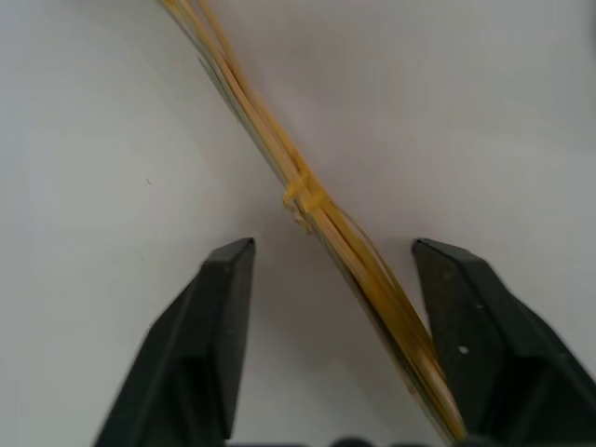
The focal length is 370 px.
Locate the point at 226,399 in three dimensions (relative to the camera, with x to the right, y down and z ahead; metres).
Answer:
(-0.014, 0.035, 0.072)

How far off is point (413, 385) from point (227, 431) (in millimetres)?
45

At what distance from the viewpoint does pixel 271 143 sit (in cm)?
10.1

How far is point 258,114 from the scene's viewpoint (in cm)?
10.3

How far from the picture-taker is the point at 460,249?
0.287 ft

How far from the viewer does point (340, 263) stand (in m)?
0.10

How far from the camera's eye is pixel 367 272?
93 mm

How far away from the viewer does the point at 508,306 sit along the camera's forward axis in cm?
6.9

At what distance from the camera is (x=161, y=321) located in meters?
0.07

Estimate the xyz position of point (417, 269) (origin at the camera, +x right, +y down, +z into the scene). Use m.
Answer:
(0.031, 0.012, 0.096)

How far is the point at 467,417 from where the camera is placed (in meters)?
0.07

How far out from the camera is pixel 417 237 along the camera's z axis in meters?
0.10

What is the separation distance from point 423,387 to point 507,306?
1.24 inches

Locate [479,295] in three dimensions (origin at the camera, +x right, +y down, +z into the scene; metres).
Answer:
(0.035, 0.014, 0.071)

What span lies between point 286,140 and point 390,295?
5.0cm

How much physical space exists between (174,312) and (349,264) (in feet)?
0.14

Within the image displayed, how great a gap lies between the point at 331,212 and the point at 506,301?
4.6 cm
